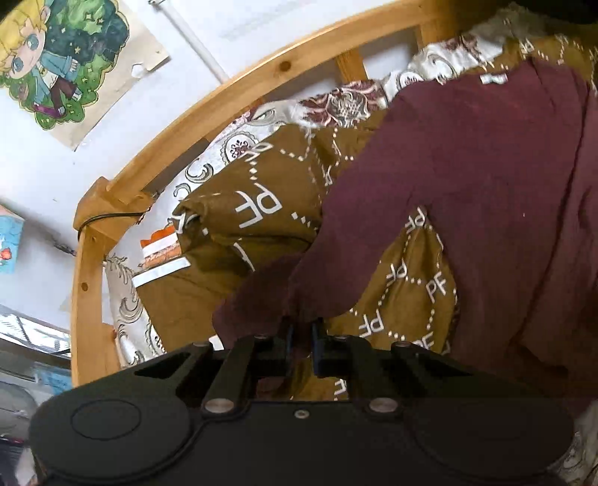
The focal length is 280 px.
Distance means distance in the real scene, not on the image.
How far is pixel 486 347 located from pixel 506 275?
93 millimetres

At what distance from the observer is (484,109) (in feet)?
1.019

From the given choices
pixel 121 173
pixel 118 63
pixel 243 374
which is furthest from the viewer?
pixel 121 173

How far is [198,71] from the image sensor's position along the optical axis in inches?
14.59

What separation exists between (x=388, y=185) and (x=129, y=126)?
446mm

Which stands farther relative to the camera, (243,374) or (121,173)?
(121,173)

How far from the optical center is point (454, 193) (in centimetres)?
32.2

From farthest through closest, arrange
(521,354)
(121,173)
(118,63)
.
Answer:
(121,173), (118,63), (521,354)

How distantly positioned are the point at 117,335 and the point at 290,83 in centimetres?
50.4

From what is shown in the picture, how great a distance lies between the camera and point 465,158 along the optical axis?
319 millimetres

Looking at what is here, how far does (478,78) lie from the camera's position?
1.014ft

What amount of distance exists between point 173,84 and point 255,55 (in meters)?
0.148

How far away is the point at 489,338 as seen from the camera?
258 millimetres

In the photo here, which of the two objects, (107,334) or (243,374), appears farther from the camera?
(107,334)

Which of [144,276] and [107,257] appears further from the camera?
[107,257]

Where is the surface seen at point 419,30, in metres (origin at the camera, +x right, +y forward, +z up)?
(0.218, 0.356, 0.423)

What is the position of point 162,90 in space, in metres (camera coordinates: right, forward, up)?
(-0.238, 0.371, 0.286)

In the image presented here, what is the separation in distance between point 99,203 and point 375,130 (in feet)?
1.593

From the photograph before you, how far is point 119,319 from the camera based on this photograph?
1.127 feet

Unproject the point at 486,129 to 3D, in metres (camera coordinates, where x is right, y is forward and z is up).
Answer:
(0.268, 0.311, 0.188)

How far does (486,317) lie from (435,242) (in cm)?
11.4

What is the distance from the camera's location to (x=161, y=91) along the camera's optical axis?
1.217 ft

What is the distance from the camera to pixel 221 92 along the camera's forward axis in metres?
0.367
